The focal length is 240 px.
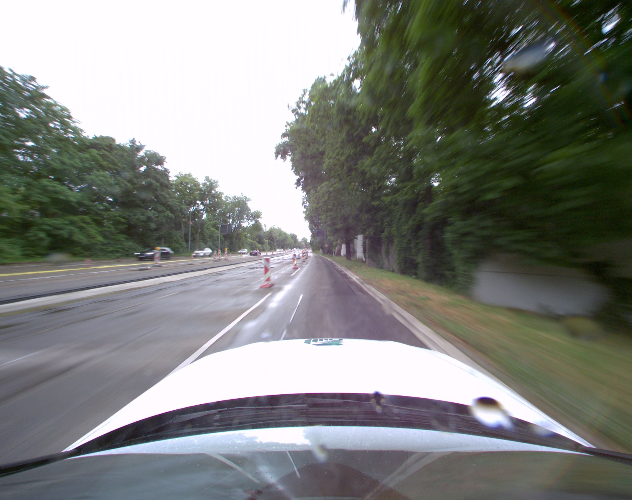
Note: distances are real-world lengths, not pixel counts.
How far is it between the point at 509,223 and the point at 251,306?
24.3ft

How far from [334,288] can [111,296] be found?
7.72 m

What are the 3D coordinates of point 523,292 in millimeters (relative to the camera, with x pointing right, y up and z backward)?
(5826, -1230, -6778)

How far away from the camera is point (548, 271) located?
6.47m

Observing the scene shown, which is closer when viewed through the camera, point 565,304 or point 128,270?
point 565,304

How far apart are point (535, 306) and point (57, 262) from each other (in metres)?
33.5

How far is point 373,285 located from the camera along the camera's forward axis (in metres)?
9.20

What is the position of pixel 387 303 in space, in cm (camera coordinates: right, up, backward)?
(175, -141, -617)

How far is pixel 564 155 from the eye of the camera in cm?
363

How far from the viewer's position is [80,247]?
24.4 metres

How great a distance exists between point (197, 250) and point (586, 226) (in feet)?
158

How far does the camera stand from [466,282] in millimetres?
7218

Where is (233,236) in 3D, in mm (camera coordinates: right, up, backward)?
(-26079, 3429, -70866)

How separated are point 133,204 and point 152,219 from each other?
5.23 m

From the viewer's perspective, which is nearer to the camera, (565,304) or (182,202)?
(565,304)

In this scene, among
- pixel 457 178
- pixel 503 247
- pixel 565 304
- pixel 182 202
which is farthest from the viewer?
pixel 182 202

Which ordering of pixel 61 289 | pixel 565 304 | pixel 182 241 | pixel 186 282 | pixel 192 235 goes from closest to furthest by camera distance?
pixel 565 304 → pixel 61 289 → pixel 186 282 → pixel 182 241 → pixel 192 235

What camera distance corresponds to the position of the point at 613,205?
18.1 feet

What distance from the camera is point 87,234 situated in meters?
25.5

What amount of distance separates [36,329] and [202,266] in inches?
642

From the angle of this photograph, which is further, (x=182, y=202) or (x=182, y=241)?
(x=182, y=202)

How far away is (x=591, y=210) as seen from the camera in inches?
199

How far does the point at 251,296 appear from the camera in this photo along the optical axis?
8025mm
